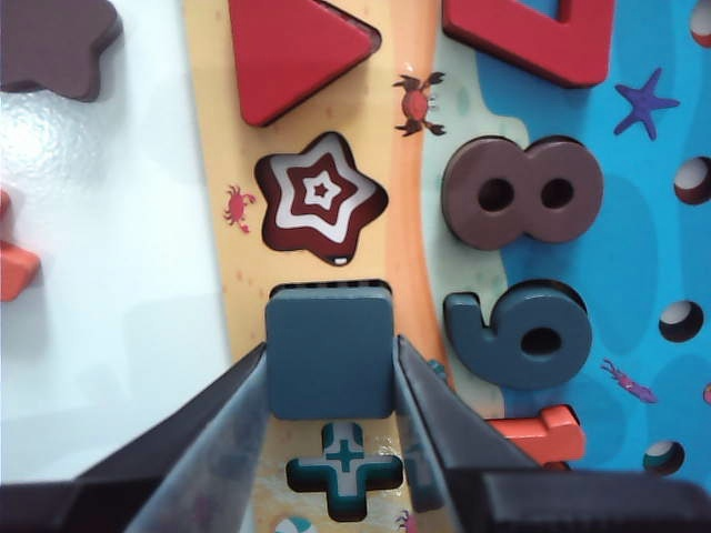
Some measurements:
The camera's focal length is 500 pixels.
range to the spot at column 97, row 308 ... 13.7 centimetres
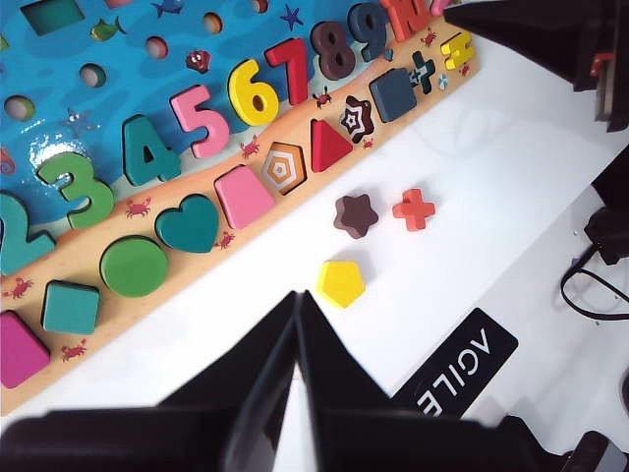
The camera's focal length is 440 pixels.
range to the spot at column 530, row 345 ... 46.6 centimetres
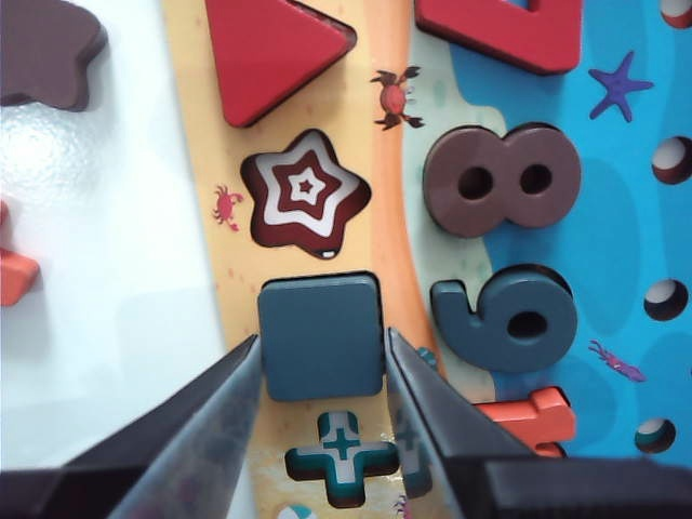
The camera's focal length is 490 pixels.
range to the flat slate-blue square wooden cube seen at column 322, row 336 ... 12.5 centimetres
